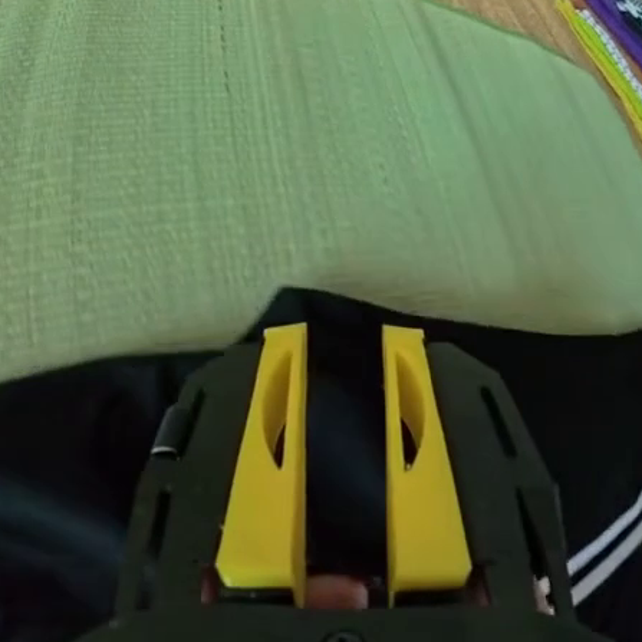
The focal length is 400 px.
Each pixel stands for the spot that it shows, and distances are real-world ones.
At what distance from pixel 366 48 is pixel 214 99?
17.2cm

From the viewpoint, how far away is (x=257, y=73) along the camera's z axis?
0.295 m

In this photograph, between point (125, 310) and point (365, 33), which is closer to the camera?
point (125, 310)

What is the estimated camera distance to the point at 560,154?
43.0 cm

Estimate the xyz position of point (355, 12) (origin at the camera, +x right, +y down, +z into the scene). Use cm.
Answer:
(3.1, -32.3, 35.4)

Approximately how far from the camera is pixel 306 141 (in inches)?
11.67

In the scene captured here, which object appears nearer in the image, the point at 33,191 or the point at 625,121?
the point at 33,191

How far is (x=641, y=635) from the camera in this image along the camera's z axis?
0.286 metres

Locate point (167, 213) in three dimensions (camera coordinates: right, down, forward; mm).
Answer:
(-100, -70, 249)

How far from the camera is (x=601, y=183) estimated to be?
1.501 ft

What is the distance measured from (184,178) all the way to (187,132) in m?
0.039

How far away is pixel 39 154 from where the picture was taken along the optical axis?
0.225 meters

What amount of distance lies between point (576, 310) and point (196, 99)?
40.2cm

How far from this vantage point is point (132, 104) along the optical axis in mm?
255

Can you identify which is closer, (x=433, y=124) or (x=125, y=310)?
(x=125, y=310)

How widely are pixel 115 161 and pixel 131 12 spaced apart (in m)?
0.160

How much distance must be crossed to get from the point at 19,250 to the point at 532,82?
59.4 centimetres

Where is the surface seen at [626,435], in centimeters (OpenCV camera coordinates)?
(31.7, 11.6, 33.6)

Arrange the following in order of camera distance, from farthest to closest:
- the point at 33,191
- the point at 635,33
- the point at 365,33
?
the point at 635,33, the point at 365,33, the point at 33,191

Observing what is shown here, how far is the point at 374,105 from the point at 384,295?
0.176 m

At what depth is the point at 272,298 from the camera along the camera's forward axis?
261 mm

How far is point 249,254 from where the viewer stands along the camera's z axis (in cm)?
26.3

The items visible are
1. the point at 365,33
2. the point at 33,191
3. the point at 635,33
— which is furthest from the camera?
the point at 635,33
